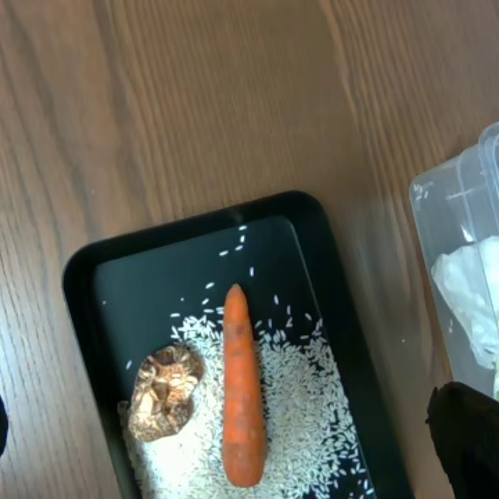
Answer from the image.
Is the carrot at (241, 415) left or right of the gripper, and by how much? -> 1.6 cm to the right.
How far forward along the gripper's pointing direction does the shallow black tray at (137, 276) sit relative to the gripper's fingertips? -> About 21.2 cm.
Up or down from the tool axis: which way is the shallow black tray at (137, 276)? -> Down.
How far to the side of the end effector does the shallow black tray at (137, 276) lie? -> 5.8 cm to the left.
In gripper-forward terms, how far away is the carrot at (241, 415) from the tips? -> About 15.5 cm.
